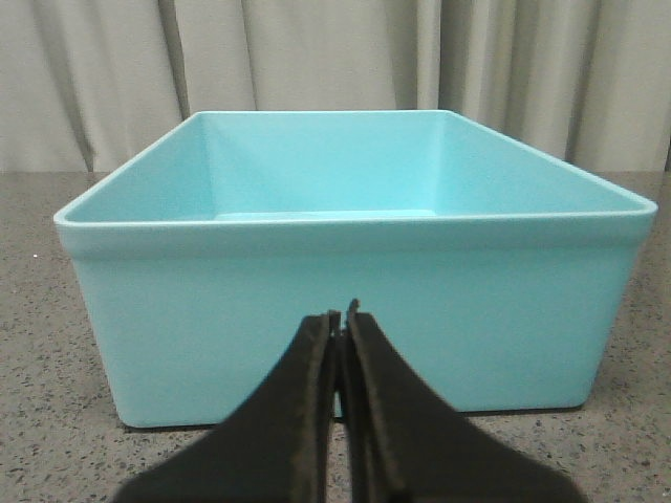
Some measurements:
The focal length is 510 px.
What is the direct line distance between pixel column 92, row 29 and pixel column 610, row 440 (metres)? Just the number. 0.660
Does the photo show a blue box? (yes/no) yes
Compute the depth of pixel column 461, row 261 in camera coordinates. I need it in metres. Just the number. 0.203
